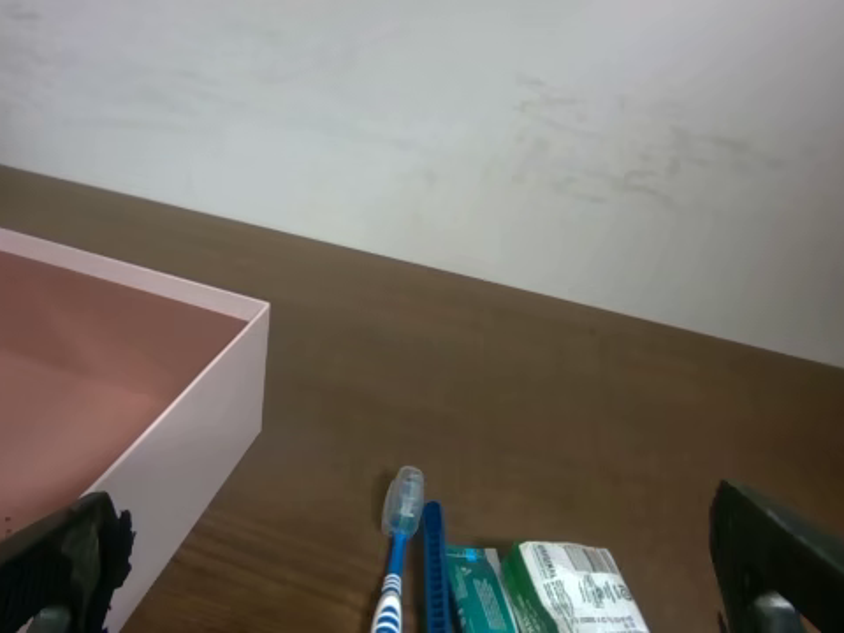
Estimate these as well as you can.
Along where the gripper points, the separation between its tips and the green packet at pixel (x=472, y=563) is 0.14m.
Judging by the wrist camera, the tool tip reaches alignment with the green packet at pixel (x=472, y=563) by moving down.
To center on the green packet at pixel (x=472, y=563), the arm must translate right.
